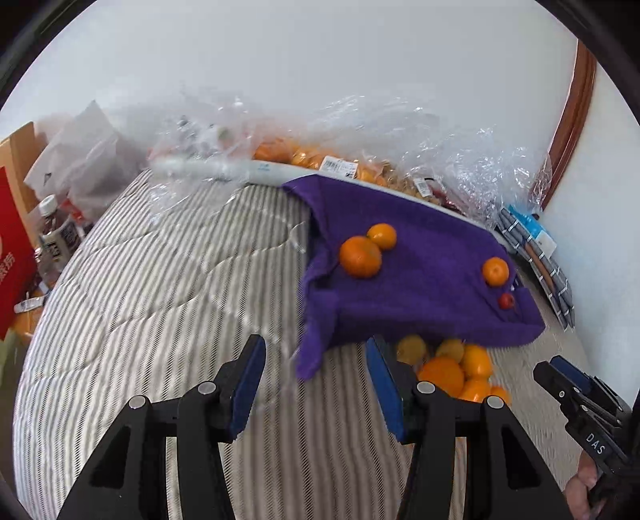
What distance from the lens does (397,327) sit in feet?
0.593

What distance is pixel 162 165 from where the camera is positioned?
211mm

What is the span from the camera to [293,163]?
1.215ft

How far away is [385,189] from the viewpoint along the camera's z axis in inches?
13.23

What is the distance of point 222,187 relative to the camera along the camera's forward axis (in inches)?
11.86

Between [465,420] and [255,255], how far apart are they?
0.710ft

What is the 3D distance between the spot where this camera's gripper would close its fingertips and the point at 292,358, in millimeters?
52

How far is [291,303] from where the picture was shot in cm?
20.6

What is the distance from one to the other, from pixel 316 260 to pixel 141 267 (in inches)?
6.49

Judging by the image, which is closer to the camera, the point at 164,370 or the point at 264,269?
the point at 164,370

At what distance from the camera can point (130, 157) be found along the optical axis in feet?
1.253

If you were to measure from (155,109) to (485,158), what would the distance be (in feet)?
2.098

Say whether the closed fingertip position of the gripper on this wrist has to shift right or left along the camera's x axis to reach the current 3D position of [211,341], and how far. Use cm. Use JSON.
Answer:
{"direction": "left", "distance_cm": 7.7}

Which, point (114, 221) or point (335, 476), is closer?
point (335, 476)

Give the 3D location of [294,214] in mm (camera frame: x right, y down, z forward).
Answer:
(-27, -77, 295)

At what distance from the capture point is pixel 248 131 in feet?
0.747

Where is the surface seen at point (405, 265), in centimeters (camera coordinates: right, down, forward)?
(10.2, -1.3, 26.6)

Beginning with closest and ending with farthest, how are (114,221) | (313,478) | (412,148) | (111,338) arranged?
(313,478) → (111,338) → (114,221) → (412,148)

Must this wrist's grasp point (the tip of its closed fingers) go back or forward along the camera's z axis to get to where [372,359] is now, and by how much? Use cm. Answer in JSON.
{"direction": "back", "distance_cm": 2.5}

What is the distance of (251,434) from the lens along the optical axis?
128mm

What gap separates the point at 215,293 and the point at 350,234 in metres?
0.165

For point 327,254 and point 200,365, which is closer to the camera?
point 200,365

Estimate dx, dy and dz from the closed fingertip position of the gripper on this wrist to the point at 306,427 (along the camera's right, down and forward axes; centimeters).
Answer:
(-0.6, 6.3, 0.8)

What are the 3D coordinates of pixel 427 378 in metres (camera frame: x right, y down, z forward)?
(0.082, 0.074, 0.155)

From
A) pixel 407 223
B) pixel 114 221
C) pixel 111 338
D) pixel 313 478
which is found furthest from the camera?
pixel 407 223

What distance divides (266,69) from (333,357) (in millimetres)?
457

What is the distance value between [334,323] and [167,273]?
0.508 ft
